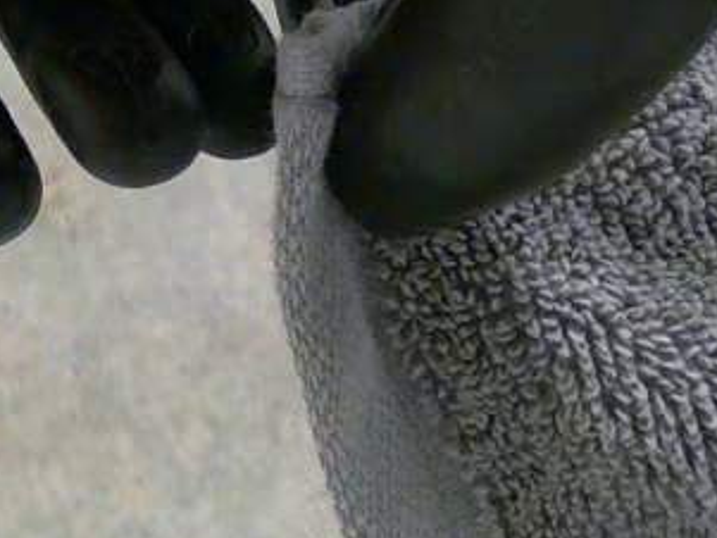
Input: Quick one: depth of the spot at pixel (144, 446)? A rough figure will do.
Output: 25 inches.
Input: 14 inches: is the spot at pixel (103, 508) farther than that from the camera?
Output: Yep.
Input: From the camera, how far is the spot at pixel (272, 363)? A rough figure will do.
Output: 26 inches.
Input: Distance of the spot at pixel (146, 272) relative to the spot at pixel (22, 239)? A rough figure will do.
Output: 3 inches.
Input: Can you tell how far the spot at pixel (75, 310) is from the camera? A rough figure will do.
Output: 24 inches.
